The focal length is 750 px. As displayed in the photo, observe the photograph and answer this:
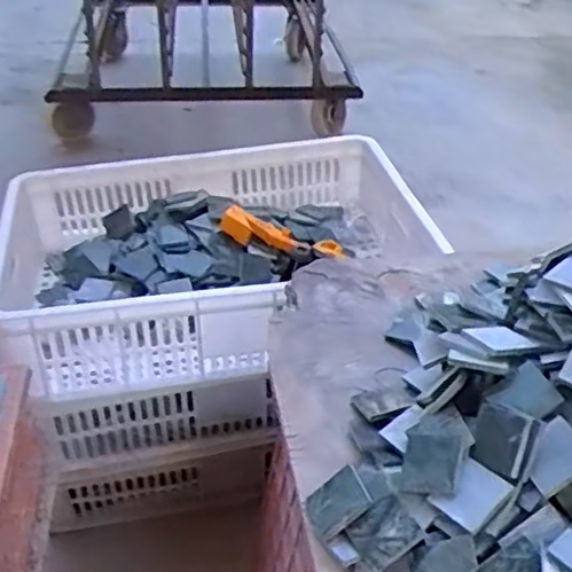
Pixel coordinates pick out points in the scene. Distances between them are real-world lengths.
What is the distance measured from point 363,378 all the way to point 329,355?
4.4cm

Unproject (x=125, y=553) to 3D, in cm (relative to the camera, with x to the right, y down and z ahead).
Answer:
(-23.0, 38.3, 109.2)

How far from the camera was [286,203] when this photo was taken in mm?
1258

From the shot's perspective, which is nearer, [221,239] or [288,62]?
[221,239]

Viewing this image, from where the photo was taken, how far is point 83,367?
95.4 cm

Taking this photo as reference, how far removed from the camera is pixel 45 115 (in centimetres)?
181.6

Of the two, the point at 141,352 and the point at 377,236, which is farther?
the point at 377,236

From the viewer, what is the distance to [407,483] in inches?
24.65

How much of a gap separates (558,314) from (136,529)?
73.5 centimetres

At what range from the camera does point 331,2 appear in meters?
2.175

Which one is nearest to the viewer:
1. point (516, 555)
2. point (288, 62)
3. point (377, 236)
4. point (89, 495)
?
point (516, 555)

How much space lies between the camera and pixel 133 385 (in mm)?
979

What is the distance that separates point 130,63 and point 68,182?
3.716 feet

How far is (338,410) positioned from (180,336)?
302 millimetres

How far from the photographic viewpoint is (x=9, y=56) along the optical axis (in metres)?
1.933

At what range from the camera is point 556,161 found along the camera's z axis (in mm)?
2329

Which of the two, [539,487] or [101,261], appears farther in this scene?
[101,261]

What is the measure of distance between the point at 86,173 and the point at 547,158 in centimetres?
165.7

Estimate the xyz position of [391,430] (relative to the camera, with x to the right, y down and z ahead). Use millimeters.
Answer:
(96, 131, 682)

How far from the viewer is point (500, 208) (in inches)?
82.15

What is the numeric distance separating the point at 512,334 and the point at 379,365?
0.513ft

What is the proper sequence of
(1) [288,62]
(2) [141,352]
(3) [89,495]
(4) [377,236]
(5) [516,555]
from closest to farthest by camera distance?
(5) [516,555]
(2) [141,352]
(3) [89,495]
(4) [377,236]
(1) [288,62]

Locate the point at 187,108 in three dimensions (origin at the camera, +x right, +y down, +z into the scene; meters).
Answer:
(-0.239, -0.431, 1.822)
